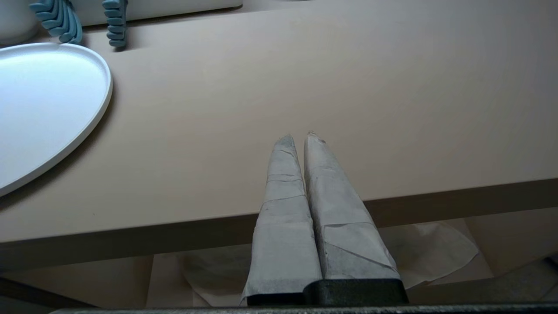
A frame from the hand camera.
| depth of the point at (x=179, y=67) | 13 inches |
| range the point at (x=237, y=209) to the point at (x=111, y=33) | 12 inches |
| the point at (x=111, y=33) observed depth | 14 inches |
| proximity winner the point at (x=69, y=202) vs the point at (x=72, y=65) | the point at (x=69, y=202) |
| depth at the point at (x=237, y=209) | 8 inches |
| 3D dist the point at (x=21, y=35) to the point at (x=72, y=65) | 6 inches |
